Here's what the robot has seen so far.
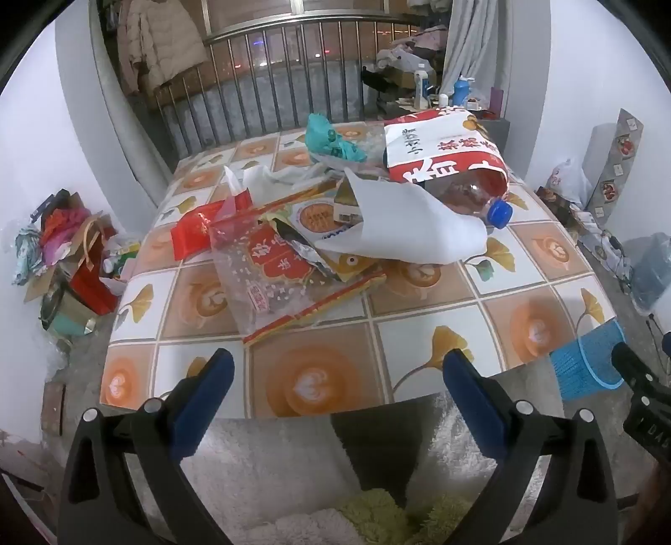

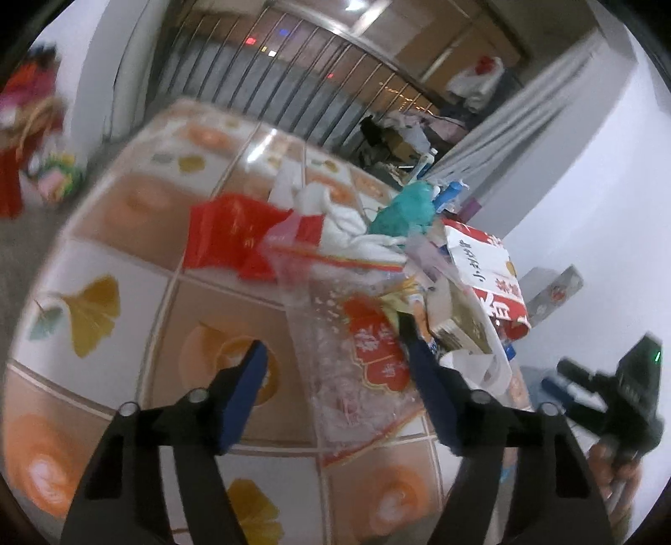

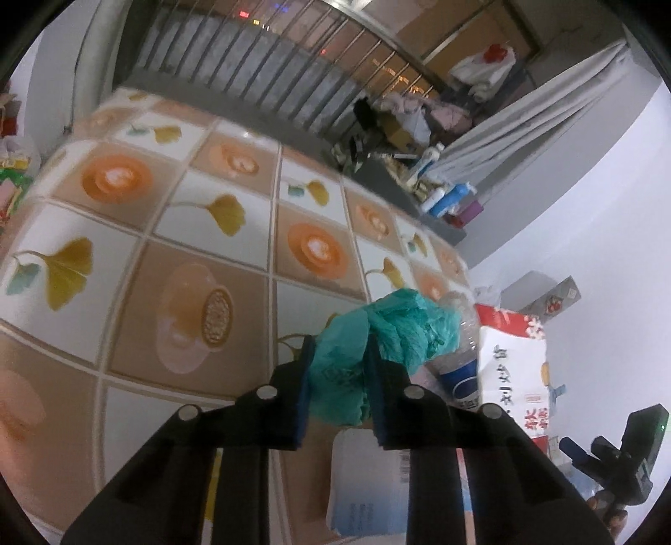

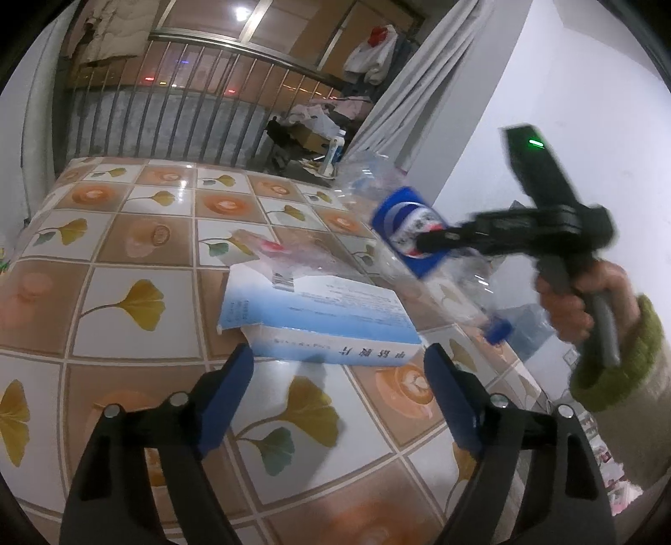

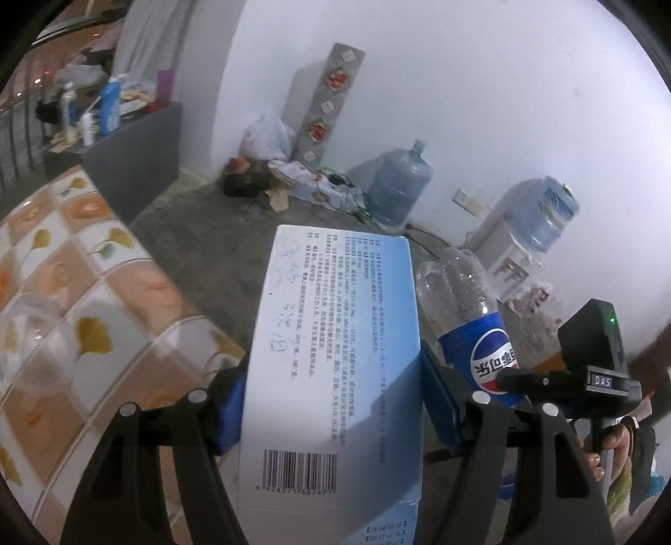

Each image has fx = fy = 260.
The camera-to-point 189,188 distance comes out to 1005 mm.
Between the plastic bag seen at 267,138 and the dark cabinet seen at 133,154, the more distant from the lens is the plastic bag.
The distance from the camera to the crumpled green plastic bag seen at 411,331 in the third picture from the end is 127 mm.
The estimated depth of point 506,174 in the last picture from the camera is 1106 mm.
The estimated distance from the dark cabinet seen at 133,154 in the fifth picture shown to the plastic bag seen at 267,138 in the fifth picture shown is 694 mm.
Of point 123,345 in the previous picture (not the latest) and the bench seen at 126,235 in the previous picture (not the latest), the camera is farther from the bench seen at 126,235 in the previous picture (not the latest).
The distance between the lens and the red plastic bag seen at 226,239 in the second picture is 158 mm.
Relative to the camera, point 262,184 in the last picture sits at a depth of 1067 mm.
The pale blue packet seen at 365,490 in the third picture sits 107 mm from the camera.
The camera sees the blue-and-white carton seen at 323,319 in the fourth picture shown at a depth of 174 mm.
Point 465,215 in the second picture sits 1221 mm from the camera.
